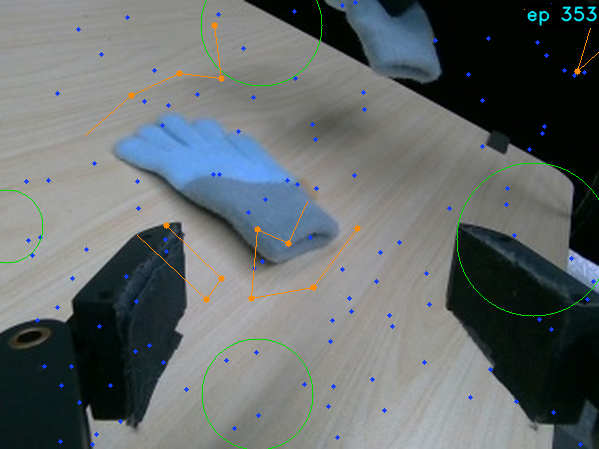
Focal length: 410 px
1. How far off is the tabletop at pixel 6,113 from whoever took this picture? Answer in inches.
9.0
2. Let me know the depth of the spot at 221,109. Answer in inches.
12.1
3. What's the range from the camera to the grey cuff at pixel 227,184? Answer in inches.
8.5
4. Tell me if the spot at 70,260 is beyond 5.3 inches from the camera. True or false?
true
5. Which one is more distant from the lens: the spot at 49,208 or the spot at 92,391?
spot at 49,208
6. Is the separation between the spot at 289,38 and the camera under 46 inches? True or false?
true
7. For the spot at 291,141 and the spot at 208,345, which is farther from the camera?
spot at 291,141
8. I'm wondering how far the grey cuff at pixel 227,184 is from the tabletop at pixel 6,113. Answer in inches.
5.5
